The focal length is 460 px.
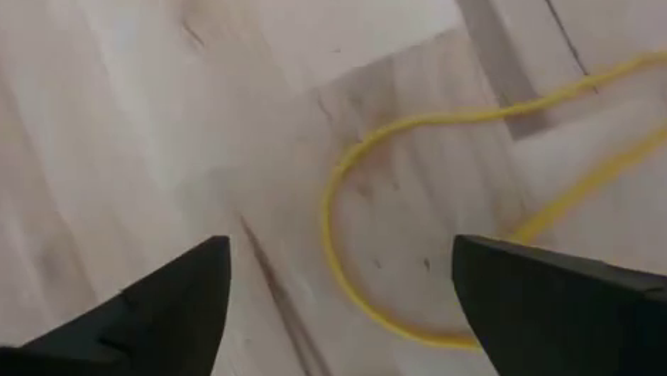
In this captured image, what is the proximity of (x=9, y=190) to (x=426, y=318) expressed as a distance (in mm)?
122

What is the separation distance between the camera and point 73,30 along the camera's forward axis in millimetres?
120

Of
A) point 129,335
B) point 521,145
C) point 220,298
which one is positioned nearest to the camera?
point 129,335

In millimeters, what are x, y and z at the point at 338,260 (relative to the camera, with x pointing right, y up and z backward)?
(1, -18, -119)

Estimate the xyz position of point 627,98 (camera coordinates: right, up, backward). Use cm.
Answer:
(6.7, 2.1, -11.0)

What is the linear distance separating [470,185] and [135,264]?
0.300ft

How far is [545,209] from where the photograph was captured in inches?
4.49

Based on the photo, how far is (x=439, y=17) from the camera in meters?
0.112

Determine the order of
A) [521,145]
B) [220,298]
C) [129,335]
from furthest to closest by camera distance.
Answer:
[521,145], [220,298], [129,335]

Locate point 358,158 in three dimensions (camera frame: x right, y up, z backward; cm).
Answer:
(0.6, 0.8, -11.7)

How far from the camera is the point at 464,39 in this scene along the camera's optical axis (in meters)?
0.112

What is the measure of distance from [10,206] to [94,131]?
0.035 meters

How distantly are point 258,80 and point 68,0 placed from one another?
59 millimetres

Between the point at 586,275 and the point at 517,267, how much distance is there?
1.3 centimetres

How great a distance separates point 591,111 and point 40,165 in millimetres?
144

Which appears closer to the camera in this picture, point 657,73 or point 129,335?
point 129,335

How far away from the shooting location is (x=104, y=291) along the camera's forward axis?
0.414 feet

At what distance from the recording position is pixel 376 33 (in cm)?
11.3

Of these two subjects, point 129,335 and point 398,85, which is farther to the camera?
point 398,85

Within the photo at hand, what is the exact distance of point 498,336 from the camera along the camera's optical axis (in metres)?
0.091

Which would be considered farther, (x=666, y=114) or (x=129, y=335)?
(x=666, y=114)

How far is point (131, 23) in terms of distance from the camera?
11.8 cm

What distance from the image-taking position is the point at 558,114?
112 millimetres
